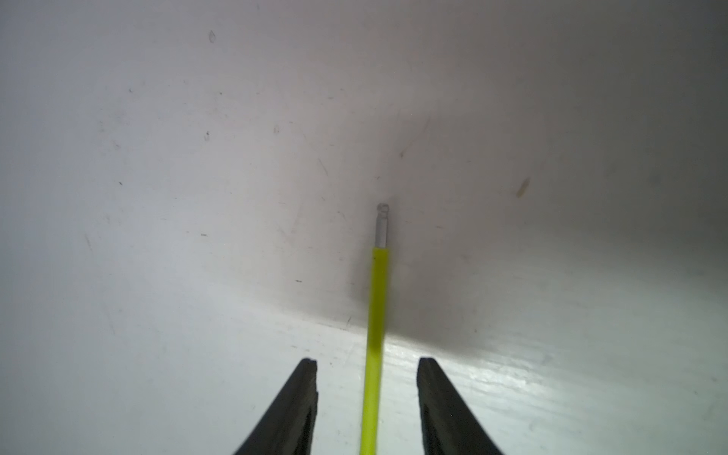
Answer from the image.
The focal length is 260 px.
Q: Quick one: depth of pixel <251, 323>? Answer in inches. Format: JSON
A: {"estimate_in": 5.5}
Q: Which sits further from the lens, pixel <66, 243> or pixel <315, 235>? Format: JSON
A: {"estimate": "pixel <66, 243>"}
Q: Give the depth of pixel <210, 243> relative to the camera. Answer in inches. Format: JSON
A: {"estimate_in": 5.6}
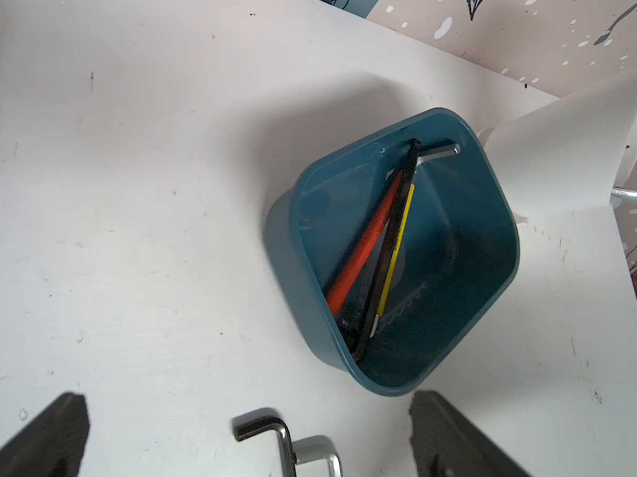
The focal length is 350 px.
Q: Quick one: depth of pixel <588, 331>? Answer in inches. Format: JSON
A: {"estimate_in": 22.8}
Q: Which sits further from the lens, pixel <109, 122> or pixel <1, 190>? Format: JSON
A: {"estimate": "pixel <109, 122>"}
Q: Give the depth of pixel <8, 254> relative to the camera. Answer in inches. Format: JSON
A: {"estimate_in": 7.3}
